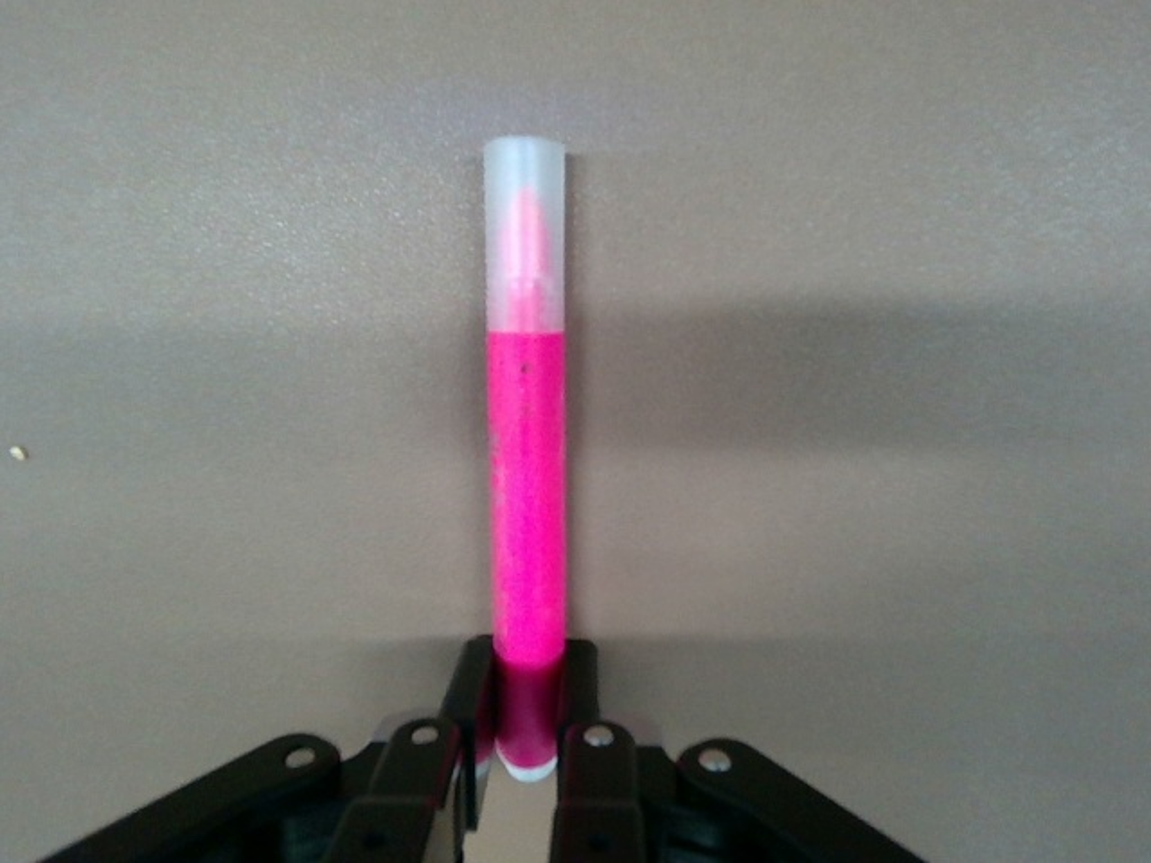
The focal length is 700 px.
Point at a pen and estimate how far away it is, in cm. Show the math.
Position in the image: (527, 452)
Edge pixels: (524, 137), (528, 779)
Apparent size = √((528 - 524)² + (779 - 137)²) = 642 px
Real size ≈ 13.1 cm
Depth = focal length · real size / apparent size = 700 · 13.1 / 642 = 14.3 cm
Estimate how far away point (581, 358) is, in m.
0.146
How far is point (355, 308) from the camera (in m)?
0.146
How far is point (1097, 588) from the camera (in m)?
0.150
